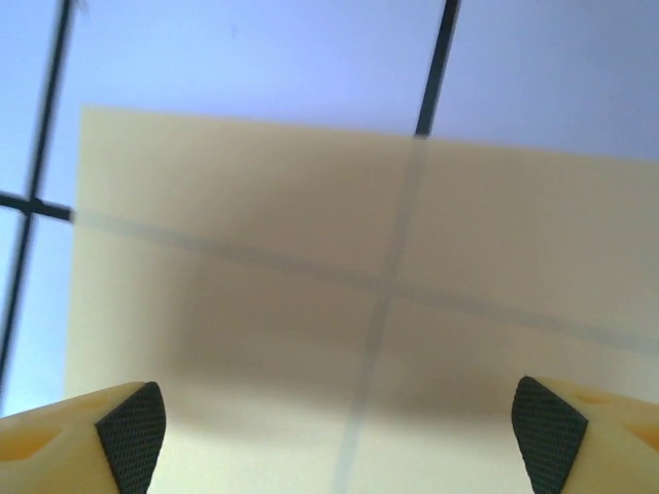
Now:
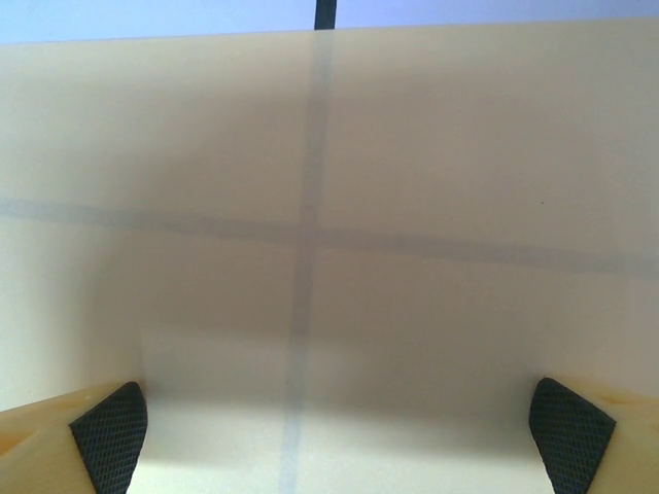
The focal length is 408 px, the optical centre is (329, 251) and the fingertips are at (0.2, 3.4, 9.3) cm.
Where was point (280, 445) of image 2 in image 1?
[343, 430]
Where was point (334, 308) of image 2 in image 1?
[400, 340]
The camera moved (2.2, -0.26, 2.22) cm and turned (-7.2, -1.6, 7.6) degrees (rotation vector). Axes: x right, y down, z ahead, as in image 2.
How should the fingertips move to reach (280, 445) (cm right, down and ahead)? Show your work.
Same point in image 1: (343, 430)
Lens distortion: small
Without the rotation = (343, 430) rotated by (7.2, 1.6, -7.6) degrees = (373, 368)
Parallax in x = 373 - 280 = 93 px
Pixels from centre = 373 - 329 = 44 px
Depth = (focal length × move right - pixels from centre × move ahead) / parallax = (408 × 2.2 - 44 × 2.22) / 93 = (897.6 - 97.68) / 93 = 799.92 / 93 = 8.6 cm
Right of the camera = (x - centre x) × depth / focal length = (280 - 329) × 8.6 / 408 = -1.0 cm
Down from the camera = (y - centre y) × depth / focal length = (445 - 251) × 8.6 / 408 = 4.1 cm
Offset = (right, down, depth) - fingertips = (-1.0, 4.1, 8.6) - (0.2, 3.4, 9.3) = (-1.2, 0.7, -0.7) cm
Is that point where the fingertips would close? yes
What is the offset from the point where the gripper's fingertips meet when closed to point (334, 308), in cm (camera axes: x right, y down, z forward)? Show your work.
Same point in image 1: (400, 340)
Lens distortion: small
Without the rotation = (400, 340) rotated by (7.2, 1.6, -7.6) degrees = (418, 277)
Parallax in x = 418 - 334 = 84 px
Pixels from centre = 418 - 329 = 89 px
Depth = (focal length × move right - pixels from centre × move ahead) / parallax = (408 × 2.2 - 89 × 2.22) / 84 = (897.6 - 197.58) / 84 = 700.02 / 84 = 8.3 cm
Right of the camera = (x - centre x) × depth / focal length = (334 - 329) × 8.3 / 408 = 0.1 cm
Down from the camera = (y - centre y) × depth / focal length = (308 - 251) × 8.3 / 408 = 1.2 cm
Offset = (right, down, depth) - fingertips = (0.1, 1.2, 8.3) - (0.2, 3.4, 9.3) = (-0.1, -2.2, -1.0) cm
Is that point where the fingertips would close? no
